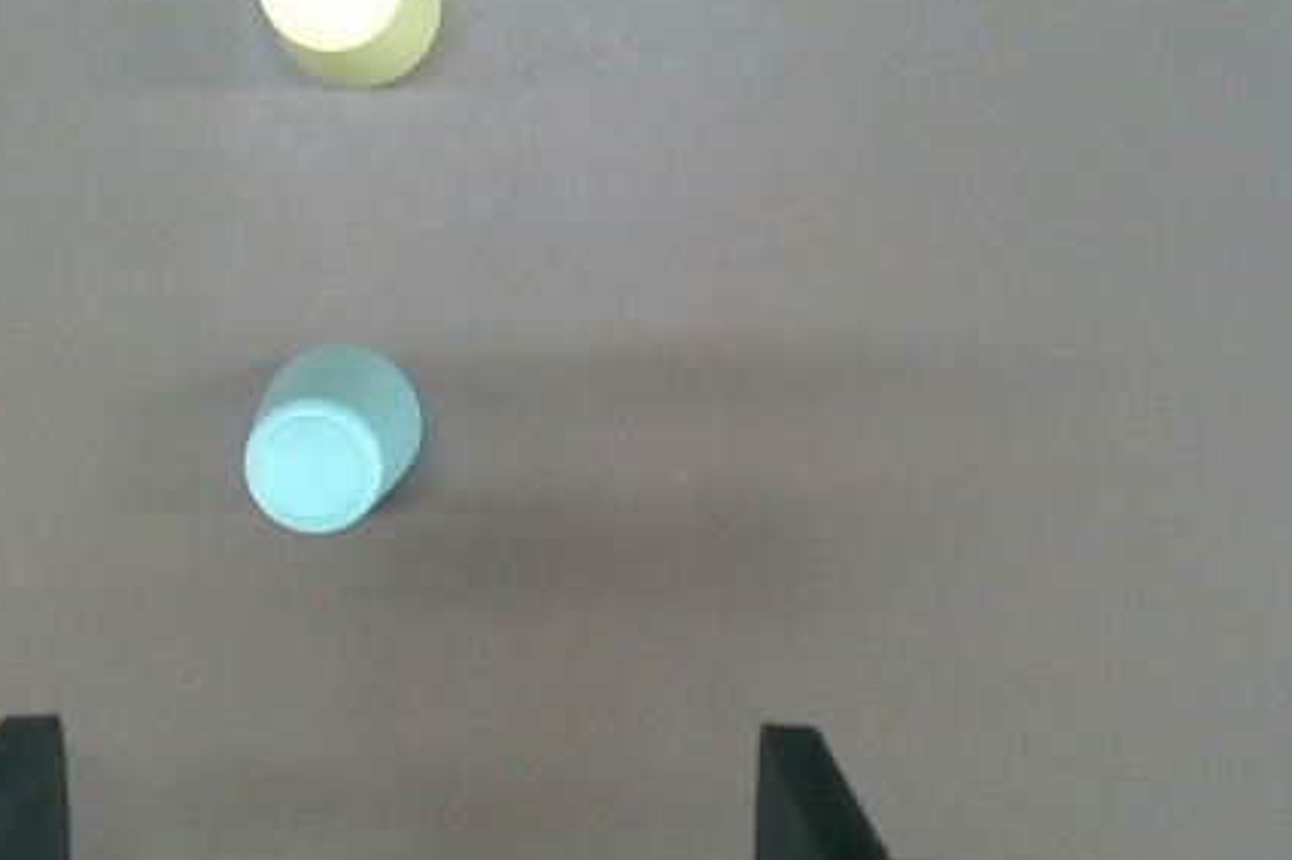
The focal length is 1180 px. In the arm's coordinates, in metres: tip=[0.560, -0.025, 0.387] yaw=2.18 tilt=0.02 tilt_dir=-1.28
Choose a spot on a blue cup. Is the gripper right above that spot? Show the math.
Blue cup: at (342, 423)
Spot straight below the gripper: (485, 360)
Error right in the picture ≈ -0.056 m
Error up in the picture ≈ -0.014 m
Picture right, in the arm's axes = (cos(yaw), sin(yaw)) = (cos(2.18), sin(2.18)) = (-0.572, 0.820)
Picture up, in the arm's axes = (-sin(yaw), cos(yaw)) = (-0.820, -0.572)
Move = error right × picture right + error up × picture up = -0.056 × (-0.572, 0.820) + (-0.014) × (-0.820, -0.572) = (0.044, -0.038) m
Goal = tip + move = (0.560, -0.025) + (0.044, -0.038) = (0.604, -0.063) m
Distance to move = √(0.044² + (-0.038)²) = 0.058 m
Lined up (within 0.02 m)? 0.058 ≥ 0.02, so no
